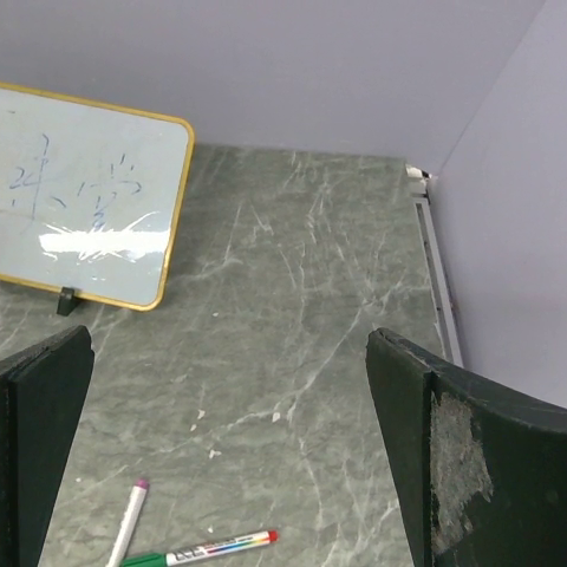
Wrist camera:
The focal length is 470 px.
[request] Give me the range from the camera to the whiteboard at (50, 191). (Unit: metres) Roughly is fine.
[reply] ~0.51m
[request] Does the whiteboard sit on the left-hand side of the gripper in this picture?
[reply] Yes
